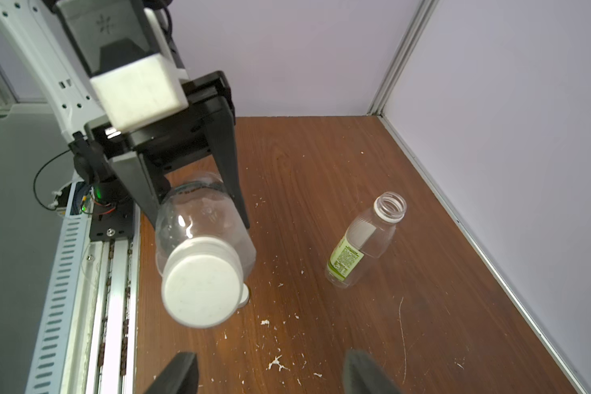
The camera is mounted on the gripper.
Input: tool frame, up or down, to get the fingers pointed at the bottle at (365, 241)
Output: down
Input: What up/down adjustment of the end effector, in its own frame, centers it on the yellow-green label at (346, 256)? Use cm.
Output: down 16.5
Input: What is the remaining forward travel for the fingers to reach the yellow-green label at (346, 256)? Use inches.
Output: 11.7
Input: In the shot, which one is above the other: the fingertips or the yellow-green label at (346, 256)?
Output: the yellow-green label at (346, 256)
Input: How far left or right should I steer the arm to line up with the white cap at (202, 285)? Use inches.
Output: left 1.1
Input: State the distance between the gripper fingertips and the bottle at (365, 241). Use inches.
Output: 13.5
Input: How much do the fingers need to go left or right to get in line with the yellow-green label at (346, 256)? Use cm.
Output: right 13.7
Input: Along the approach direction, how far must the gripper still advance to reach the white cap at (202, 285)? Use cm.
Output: 4.0
